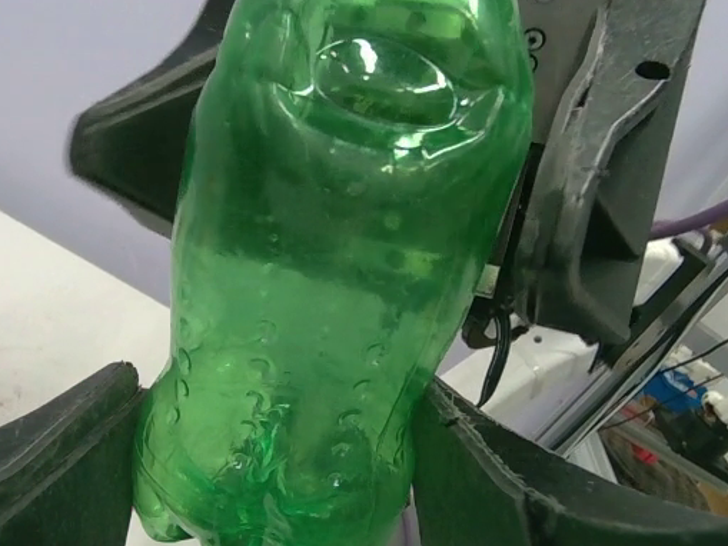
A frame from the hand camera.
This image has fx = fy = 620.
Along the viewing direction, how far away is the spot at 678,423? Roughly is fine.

roughly 134 centimetres

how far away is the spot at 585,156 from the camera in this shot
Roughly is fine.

roughly 12 centimetres

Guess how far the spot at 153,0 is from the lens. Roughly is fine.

roughly 67 centimetres

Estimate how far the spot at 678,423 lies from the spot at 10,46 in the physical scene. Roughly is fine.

roughly 138 centimetres

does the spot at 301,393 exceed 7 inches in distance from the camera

no

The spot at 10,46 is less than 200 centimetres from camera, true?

yes

